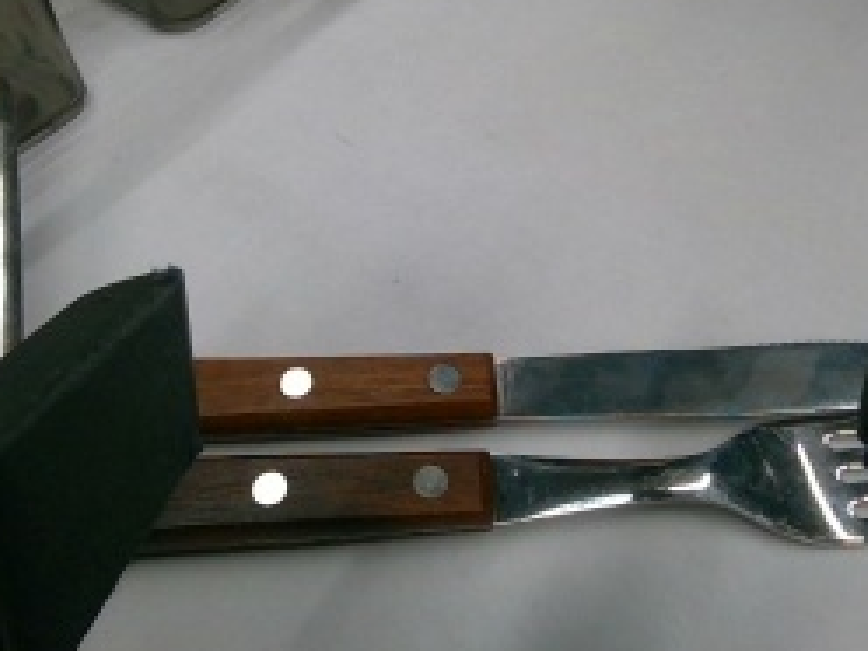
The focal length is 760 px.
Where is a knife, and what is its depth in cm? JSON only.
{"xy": [267, 397], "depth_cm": 13.8}
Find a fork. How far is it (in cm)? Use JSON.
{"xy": [785, 474], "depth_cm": 13.8}
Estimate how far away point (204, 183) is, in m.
0.183
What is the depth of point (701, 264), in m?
0.174
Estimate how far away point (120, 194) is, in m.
0.180
